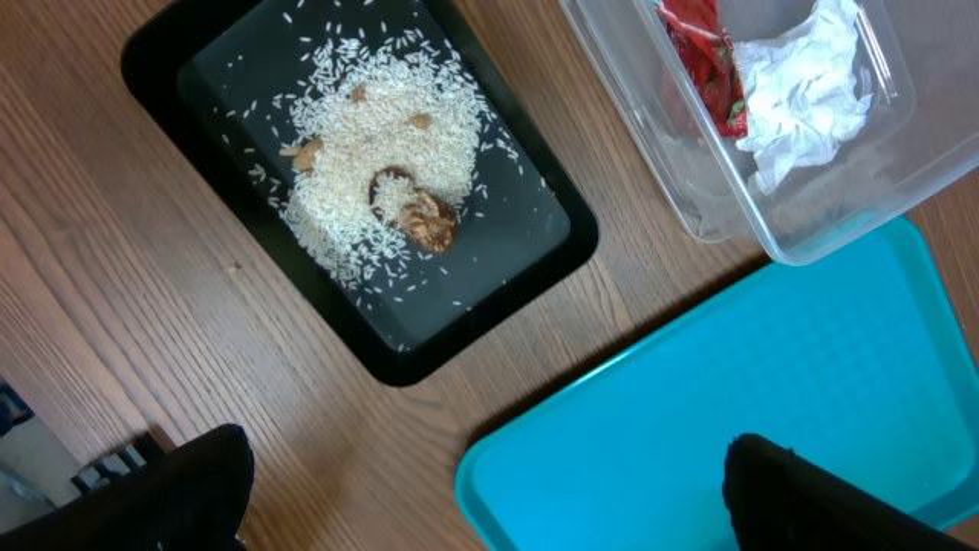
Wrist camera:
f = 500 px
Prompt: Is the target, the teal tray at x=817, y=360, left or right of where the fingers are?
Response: Right

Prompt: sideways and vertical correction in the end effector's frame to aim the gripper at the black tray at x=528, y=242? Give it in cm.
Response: 2.6 cm to the right; 6.6 cm down

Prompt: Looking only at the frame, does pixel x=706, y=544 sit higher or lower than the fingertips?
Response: Lower

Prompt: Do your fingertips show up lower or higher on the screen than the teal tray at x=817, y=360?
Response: Lower

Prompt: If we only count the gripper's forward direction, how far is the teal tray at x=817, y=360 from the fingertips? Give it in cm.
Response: 26.4 cm

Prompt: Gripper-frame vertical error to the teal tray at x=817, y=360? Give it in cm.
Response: 16.8 cm down

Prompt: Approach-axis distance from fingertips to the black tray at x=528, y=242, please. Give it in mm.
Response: 269 mm

